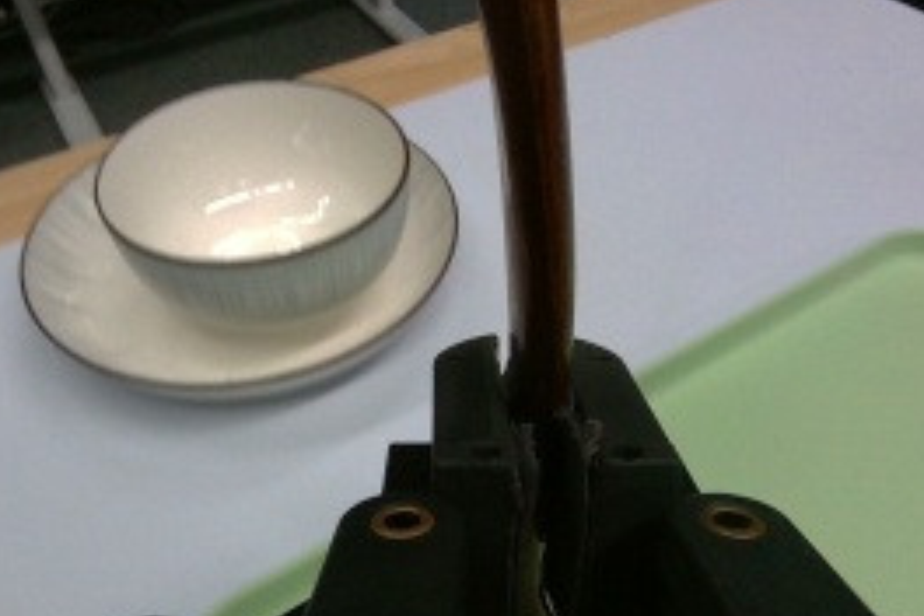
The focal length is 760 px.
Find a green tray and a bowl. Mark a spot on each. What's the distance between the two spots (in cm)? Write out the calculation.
Green tray: pixel (922, 404), depth ≈ 29.8 cm
Bowl: pixel (253, 176), depth ≈ 32.8 cm
Gap in the image plane ≈ 28.8 cm
Depth gap = 32.8 - 29.8 = 3.0 cm
Total distance = √(gap in the image plane² + depth gap²) = √(28.8² + 3.0²) = 29.0 cm
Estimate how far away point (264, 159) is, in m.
0.328
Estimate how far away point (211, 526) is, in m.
0.266
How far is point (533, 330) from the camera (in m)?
0.086
